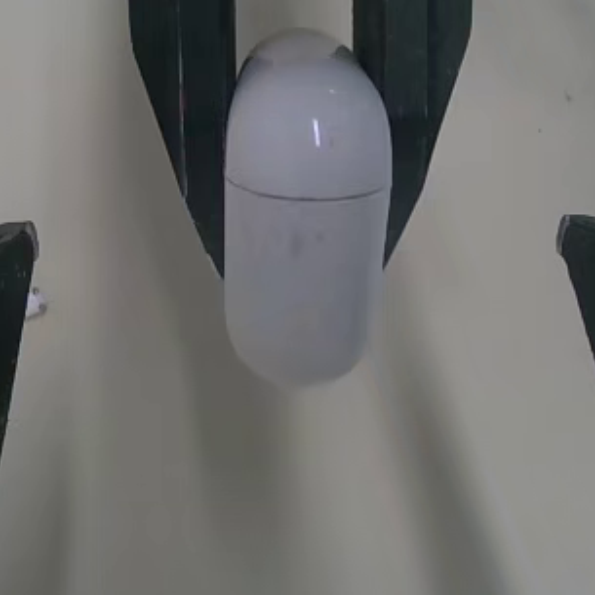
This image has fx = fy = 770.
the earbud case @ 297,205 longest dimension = 2.0 inches.
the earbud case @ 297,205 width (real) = 0.8 inches.
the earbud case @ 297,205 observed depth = 3.6 inches.
